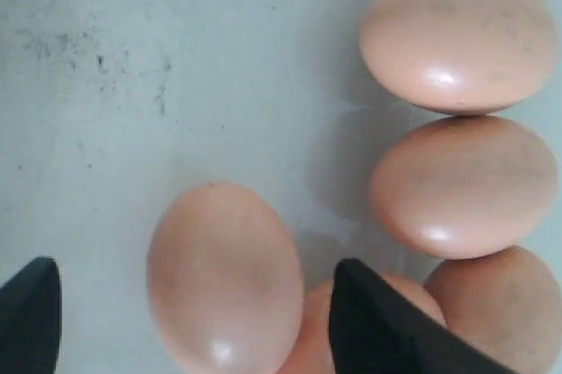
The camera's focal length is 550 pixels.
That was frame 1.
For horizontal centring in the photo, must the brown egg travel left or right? left
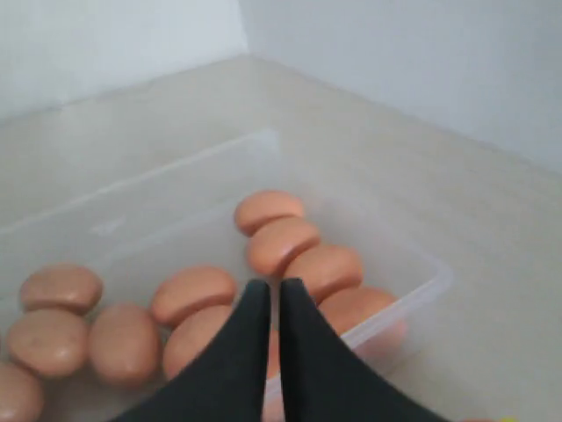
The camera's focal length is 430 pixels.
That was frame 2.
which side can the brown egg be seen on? left
